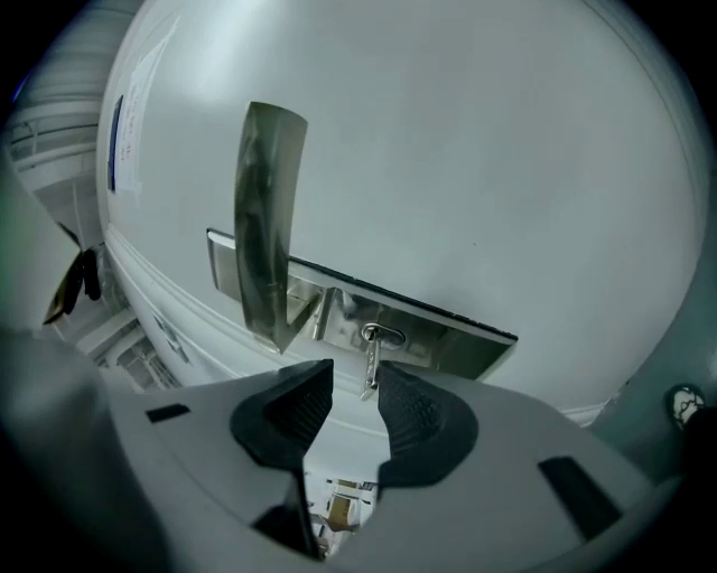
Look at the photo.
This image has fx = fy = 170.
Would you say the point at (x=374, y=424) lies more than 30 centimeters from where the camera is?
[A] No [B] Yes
[A]
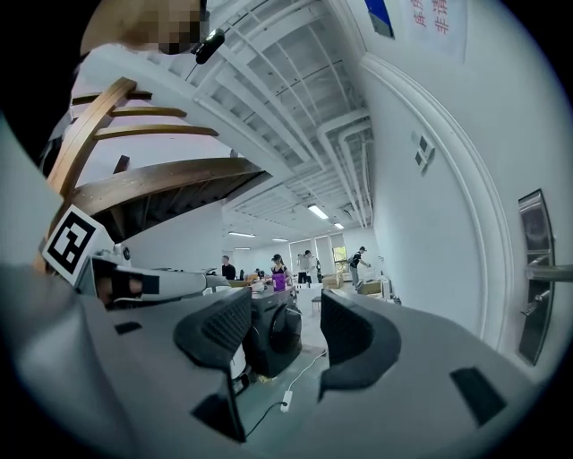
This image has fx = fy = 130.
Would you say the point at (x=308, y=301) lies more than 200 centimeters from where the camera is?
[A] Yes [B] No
[A]
